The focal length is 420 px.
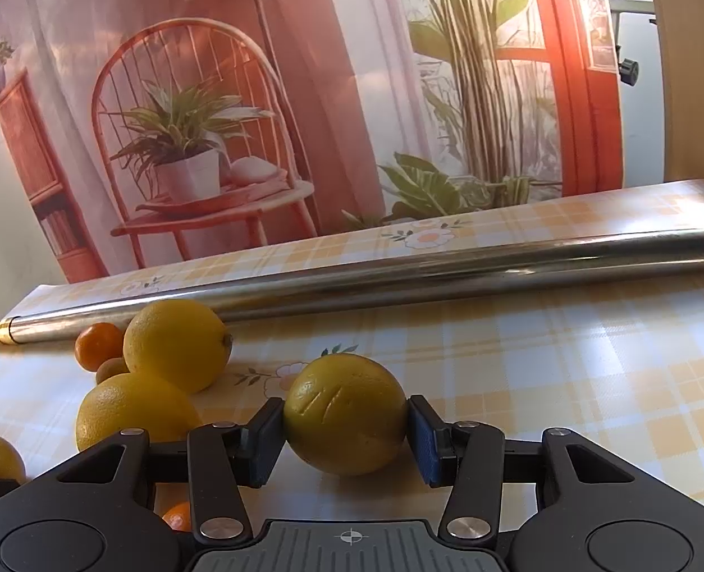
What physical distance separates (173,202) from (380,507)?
0.734 m

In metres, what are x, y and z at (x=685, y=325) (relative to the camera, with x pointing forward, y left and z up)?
(0.168, -0.175, -0.018)

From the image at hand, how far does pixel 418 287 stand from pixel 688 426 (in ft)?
0.526

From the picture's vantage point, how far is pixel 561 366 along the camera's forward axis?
17.6cm

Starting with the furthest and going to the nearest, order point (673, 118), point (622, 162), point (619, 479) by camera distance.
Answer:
1. point (622, 162)
2. point (673, 118)
3. point (619, 479)

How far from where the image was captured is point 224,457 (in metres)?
0.080

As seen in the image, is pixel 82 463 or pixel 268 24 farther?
pixel 268 24

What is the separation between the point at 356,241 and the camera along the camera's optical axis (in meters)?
0.356

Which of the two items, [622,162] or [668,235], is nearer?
[668,235]

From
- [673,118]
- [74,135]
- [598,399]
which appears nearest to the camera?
[598,399]

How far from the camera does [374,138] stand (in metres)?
0.610

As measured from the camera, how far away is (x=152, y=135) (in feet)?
2.186

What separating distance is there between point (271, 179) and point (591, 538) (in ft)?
2.265

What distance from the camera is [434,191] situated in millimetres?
631

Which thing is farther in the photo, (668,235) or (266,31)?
(266,31)

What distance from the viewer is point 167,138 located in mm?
666

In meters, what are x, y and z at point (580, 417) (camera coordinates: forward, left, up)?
(0.150, -0.095, -0.053)

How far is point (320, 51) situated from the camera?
54.7cm

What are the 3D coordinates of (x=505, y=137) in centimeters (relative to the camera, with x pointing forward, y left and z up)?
(55.3, -22.1, 21.6)

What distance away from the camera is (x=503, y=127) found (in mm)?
546

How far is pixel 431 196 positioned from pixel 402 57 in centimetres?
21.9

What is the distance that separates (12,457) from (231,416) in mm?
138

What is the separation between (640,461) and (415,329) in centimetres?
13.7
